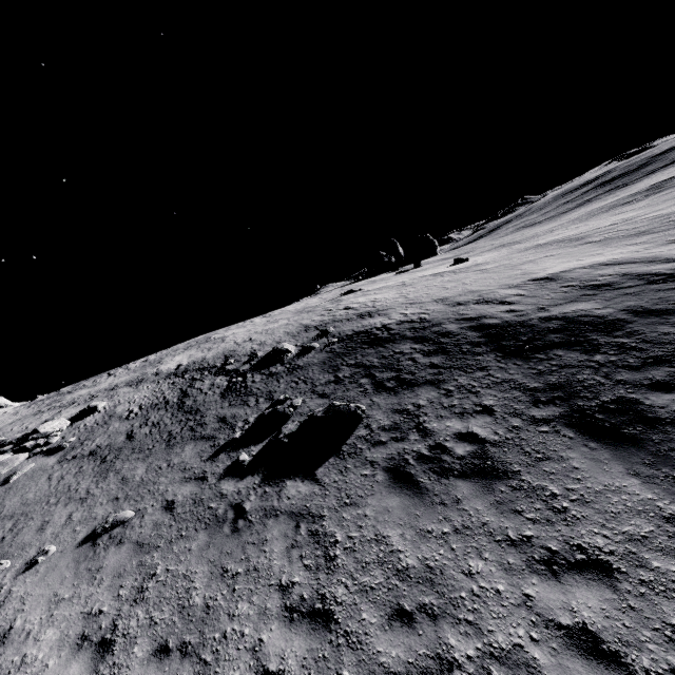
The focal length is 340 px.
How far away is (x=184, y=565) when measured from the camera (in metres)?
7.32

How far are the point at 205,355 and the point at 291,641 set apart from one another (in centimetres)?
2076

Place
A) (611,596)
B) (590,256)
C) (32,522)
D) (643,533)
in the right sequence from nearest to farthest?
(611,596)
(643,533)
(32,522)
(590,256)

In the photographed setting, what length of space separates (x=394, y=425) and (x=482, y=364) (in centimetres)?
381

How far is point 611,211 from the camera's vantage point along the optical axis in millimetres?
36562

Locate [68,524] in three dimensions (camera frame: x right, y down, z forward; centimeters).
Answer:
(-778, 541, 975)

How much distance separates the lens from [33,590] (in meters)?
7.83

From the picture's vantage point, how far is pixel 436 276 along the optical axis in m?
28.8

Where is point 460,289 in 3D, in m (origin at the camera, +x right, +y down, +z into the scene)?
(7.17, -2.80, 19.69)

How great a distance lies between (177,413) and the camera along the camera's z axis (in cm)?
1500

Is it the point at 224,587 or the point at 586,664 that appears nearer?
the point at 586,664

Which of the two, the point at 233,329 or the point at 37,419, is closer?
the point at 37,419

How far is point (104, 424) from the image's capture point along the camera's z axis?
1602 cm

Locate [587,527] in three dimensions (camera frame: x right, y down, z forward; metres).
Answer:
(3.93, 2.99, 5.30)

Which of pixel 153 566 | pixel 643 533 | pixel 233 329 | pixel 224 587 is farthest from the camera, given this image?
pixel 233 329

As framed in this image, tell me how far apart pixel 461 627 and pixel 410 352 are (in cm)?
958

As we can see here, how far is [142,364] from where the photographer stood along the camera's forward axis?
31844 millimetres

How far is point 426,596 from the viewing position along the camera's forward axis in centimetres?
518

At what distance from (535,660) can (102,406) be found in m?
20.4

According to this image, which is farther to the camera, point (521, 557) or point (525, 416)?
point (525, 416)

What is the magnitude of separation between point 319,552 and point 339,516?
0.84 m

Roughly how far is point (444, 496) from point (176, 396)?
14.6 m

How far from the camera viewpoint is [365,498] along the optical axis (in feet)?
24.5
